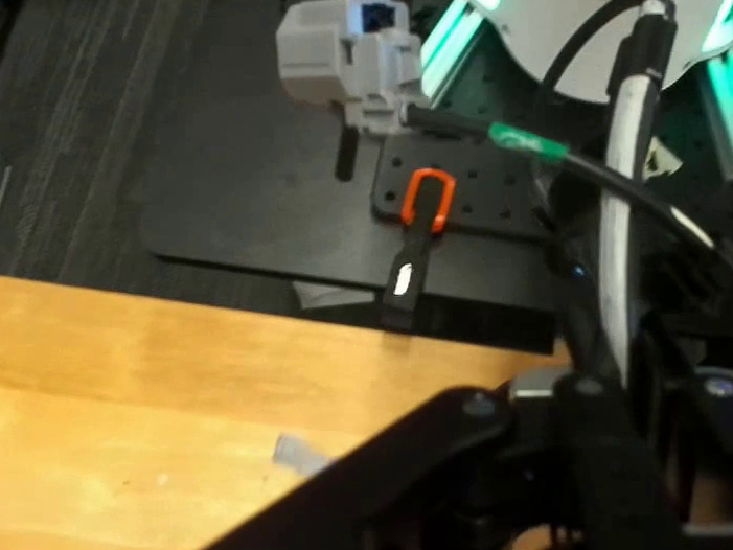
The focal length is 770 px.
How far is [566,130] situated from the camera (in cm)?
51.9

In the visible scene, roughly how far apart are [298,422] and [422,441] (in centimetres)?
37.7

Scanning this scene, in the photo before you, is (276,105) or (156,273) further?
(156,273)

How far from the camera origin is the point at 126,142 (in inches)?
55.12

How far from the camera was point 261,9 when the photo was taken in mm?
587

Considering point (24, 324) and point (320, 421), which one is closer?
point (320, 421)

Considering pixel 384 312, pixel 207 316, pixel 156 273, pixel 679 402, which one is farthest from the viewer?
pixel 156 273

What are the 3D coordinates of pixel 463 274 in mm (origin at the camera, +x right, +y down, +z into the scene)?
(64, 0, 497)

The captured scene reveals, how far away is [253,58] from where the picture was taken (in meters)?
0.57

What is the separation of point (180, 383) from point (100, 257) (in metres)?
0.89

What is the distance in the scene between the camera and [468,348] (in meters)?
0.49

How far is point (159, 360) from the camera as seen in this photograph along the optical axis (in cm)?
49.9

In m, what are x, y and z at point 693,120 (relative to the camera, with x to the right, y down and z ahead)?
(0.232, -0.111, 0.522)

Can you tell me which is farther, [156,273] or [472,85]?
[156,273]

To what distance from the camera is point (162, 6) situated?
59.53 inches

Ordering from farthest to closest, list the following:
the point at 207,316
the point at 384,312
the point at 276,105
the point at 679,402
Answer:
the point at 276,105 → the point at 207,316 → the point at 384,312 → the point at 679,402

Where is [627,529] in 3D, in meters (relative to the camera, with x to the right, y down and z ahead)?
(0.029, 0.029, 0.082)

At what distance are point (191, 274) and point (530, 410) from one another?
1212 millimetres

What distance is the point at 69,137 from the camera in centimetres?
141.0

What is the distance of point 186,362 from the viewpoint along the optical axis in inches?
19.57

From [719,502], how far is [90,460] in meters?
0.44

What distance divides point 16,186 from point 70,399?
99.2 cm

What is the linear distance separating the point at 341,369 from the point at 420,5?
27.5cm
